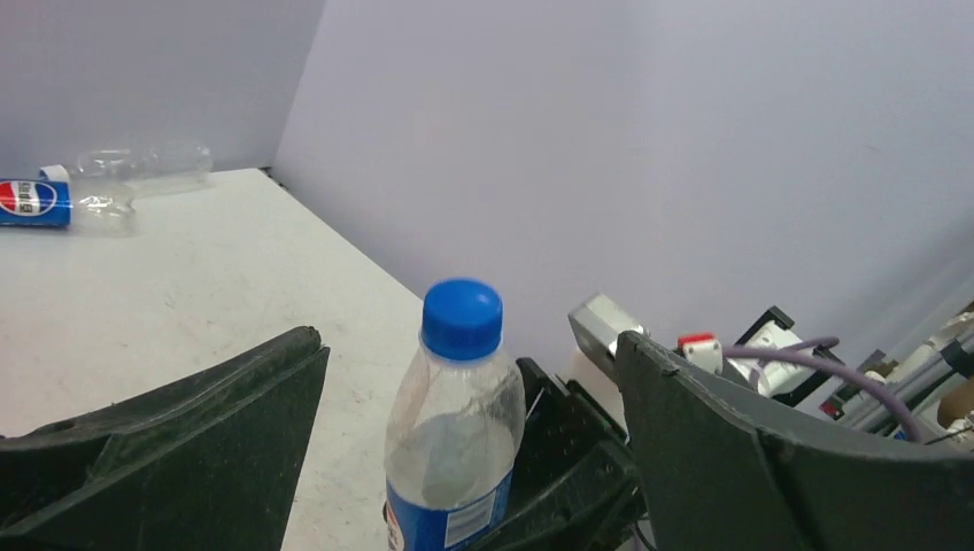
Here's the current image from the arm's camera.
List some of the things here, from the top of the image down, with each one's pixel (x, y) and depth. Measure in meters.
clear plastic bottle: [177, 167]; 0.765 m
clear plastic bottle: [98, 207]; 0.622 m

